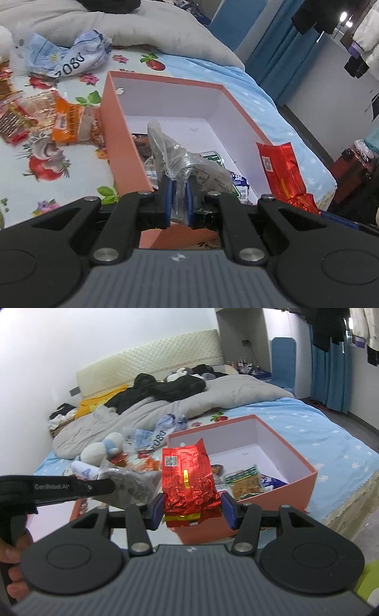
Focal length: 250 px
- Say the depth of the grey quilt near (48,12). Report lengths in cm.
= 57.7
- Say the depth of the open pink box near (127,141). Report lengths in cm.
= 36.7
- Say the depth of the blue-and-white packet near (241,182). Report lengths in cm.
= 49.8
- Say the depth of point (239,238). Report lengths in cm.
= 7.1
- Say the depth of point (211,10). Report lengths in cm.
= 188.7
- Say the depth of point (191,206). Report lengths in cm.
= 10.9
- Between point (239,8) and point (72,154), what's closest to the camera?
= point (72,154)
